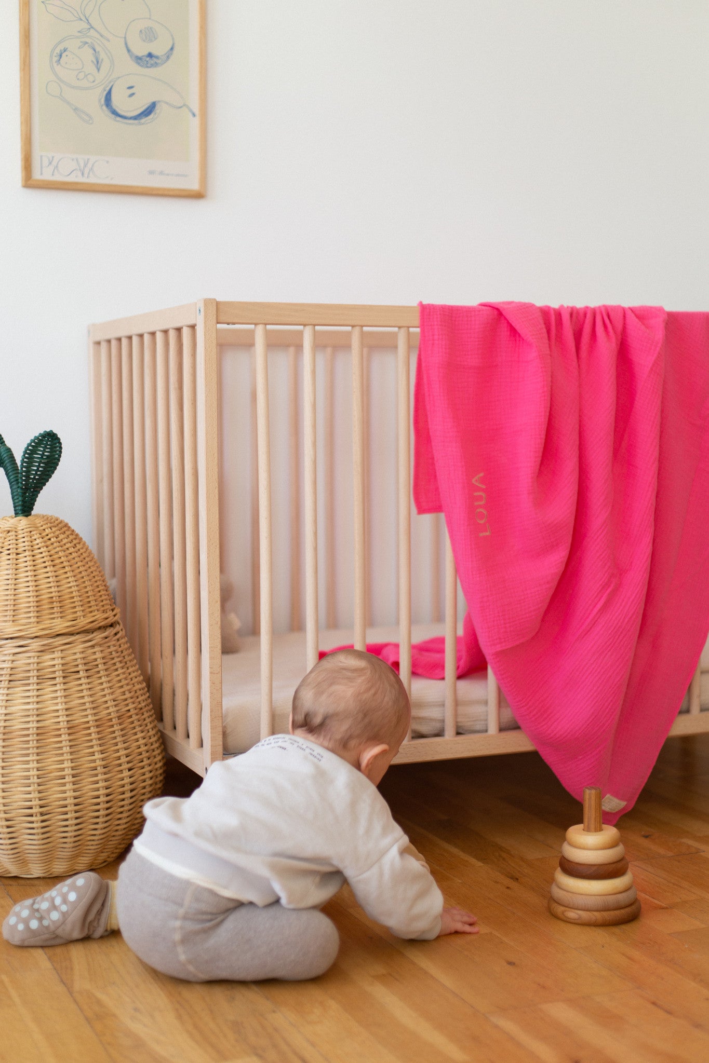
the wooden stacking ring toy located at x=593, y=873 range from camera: 97.6 inches
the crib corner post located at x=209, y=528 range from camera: 103.0 inches
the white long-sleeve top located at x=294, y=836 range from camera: 89.8 inches
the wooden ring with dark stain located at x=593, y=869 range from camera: 97.6 inches
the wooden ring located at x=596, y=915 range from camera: 96.9 inches
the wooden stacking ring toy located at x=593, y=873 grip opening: 4.3 inches
